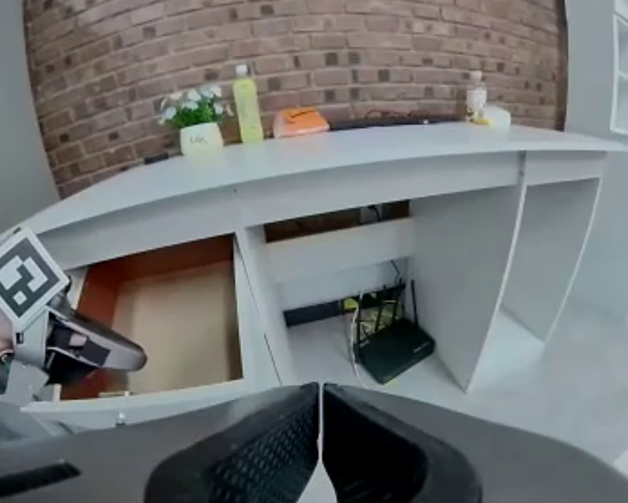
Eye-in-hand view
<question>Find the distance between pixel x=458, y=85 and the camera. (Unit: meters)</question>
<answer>0.870 meters.</answer>
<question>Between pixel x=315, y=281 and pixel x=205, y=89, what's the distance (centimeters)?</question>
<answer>75.9 centimeters.</answer>
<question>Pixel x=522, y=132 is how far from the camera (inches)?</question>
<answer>19.8 inches.</answer>
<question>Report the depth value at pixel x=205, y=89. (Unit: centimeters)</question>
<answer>74.8 centimeters.</answer>
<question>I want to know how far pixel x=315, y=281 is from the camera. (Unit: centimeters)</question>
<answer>103.5 centimeters.</answer>
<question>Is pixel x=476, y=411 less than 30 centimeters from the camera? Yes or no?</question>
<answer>No.</answer>
